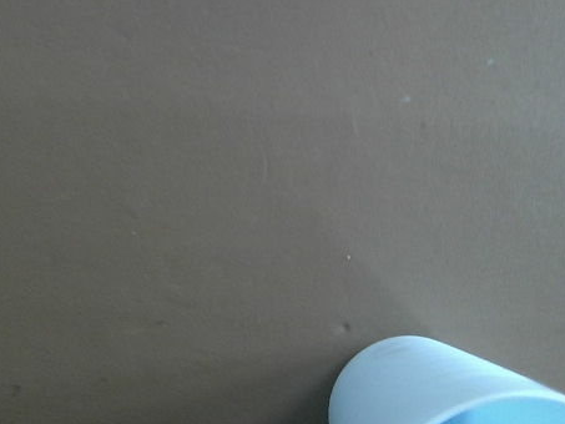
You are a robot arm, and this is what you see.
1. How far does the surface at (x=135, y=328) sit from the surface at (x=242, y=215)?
The distance is about 0.056m.
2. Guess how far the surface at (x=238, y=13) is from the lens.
Estimated at 0.203m.
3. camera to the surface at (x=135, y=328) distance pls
It's roughly 0.205m from the lens.
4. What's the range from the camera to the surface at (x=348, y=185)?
The depth is 0.211m.
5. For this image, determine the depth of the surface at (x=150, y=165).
The surface at (x=150, y=165) sits about 0.203m away.
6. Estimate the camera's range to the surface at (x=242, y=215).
Somewhere near 0.208m.
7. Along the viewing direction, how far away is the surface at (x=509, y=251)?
Maybe 0.220m.
